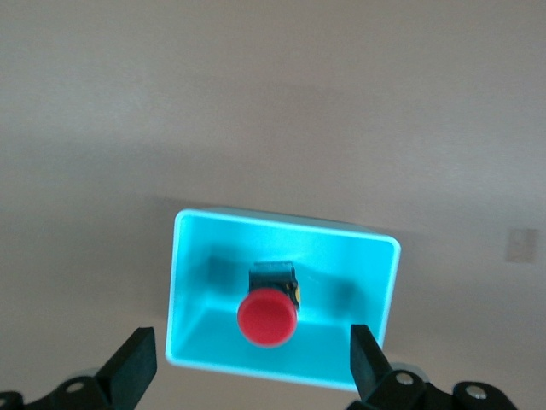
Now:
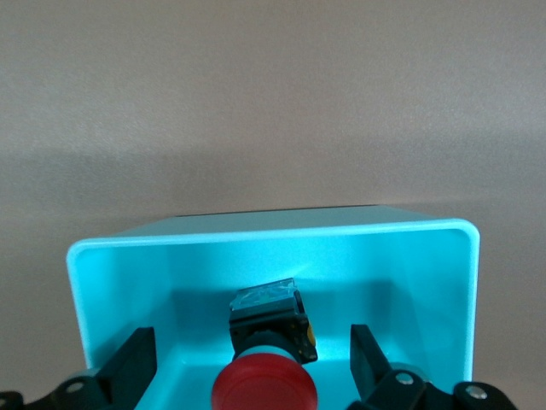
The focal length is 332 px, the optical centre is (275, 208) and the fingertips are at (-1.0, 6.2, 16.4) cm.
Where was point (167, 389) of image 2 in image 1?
[197, 318]
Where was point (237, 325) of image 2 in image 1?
[254, 280]
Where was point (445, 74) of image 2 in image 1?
[411, 150]
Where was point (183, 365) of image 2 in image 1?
[207, 307]
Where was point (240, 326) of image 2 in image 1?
[255, 281]
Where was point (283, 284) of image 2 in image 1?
[285, 264]
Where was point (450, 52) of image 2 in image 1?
[417, 137]
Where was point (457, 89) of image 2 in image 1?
[418, 160]
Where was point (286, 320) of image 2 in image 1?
[284, 282]
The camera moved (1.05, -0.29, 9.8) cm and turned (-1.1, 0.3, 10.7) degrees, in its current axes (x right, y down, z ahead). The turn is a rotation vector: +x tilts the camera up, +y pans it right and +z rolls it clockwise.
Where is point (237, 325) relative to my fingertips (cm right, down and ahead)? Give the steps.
In image 1: (254, 280)
Lens distortion: small
Corrected for the turn = (254, 280) rotated by (1.1, -0.3, -10.7) degrees = (265, 276)
Parallax in y = 276 - 325 = -49 px
Pixels from centre = 276 - 208 = 68 px
Depth = (focal length · move down - pixels from centre · move ahead) / parallax = (332 · (-0.29) - 68 · 9.8) / (-49) = (-96.28 - 666.4) / (-49) = -762.68 / (-49) = 15.6 cm
Right of the camera = (x - centre x) · depth / focal length = (237 - 275) · 15.6 / 332 = -1.8 cm
Down from the camera = (y - centre y) · depth / focal length = (325 - 208) · 15.6 / 332 = 5.5 cm
Offset = (right, down, depth) - fingertips = (-1.8, 5.5, 15.6) - (-1.0, 6.2, 16.4) = (-0.8, -0.7, -0.8) cm
Between the fingers? yes
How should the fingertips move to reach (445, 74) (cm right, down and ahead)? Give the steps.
In image 1: (411, 150)
Lens distortion: small
Corrected for the turn = (411, 150) rotated by (1.1, -0.3, -10.7) degrees = (396, 119)
Parallax in x = 396 - 445 = -49 px
Pixels from centre = 396 - 275 = 121 px
Depth = (focal length · move right - pixels from centre · move ahead) / parallax = (332 · 1.05 - 121 · 9.8) / (-49) = (348.6 - 1185.8) / (-49) = -837.2 / (-49) = 17.1 cm
Right of the camera = (x - centre x) · depth / focal length = (445 - 275) · 17.1 / 332 = 8.8 cm
Down from the camera = (y - centre y) · depth / focal length = (74 - 208) · 17.1 / 332 = -6.9 cm
Offset = (right, down, depth) - fingertips = (8.8, -6.9, 17.1) - (-1.0, 6.2, 16.4) = (9.8, -13.1, 0.7) cm
Between the fingers? no
